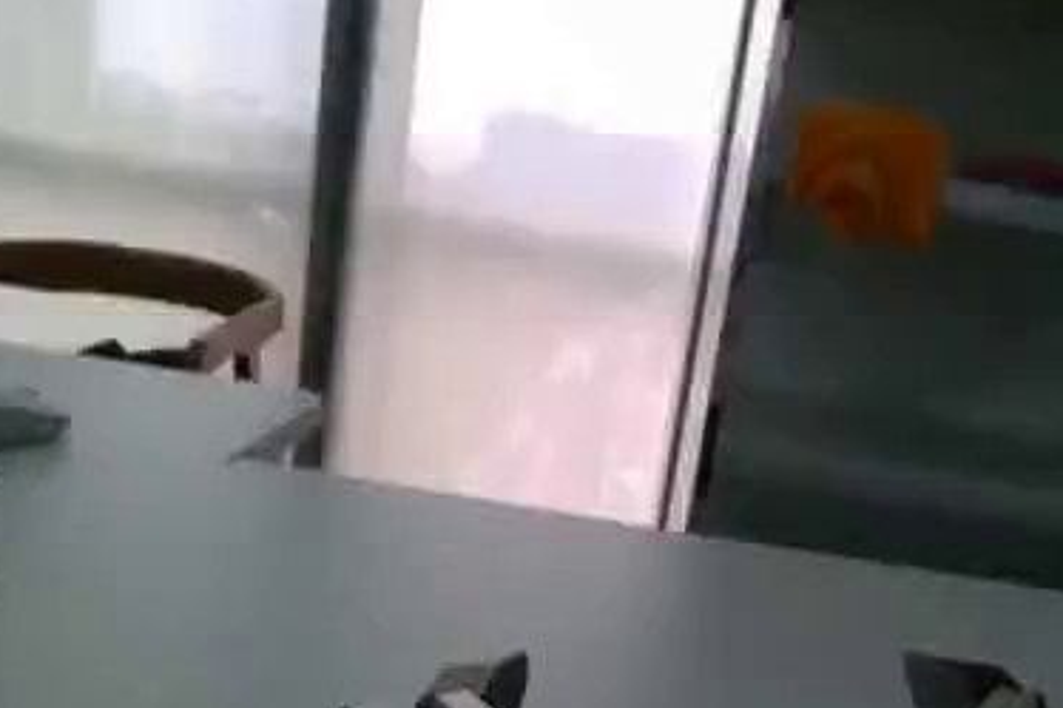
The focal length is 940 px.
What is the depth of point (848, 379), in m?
1.566
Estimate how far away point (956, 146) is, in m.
1.502
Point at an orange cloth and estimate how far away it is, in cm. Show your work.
Pixel: (868, 177)
Edges: (793, 163), (942, 184)
Span in the image = sqrt((942 - 793)^2 + (184 - 163)^2) = 150 px
Actual span: about 18.0 cm
Depth = focal length * actual span / span in the image = 940 * 18.0 / 150 = 112.8 cm
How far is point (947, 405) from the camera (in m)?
1.572
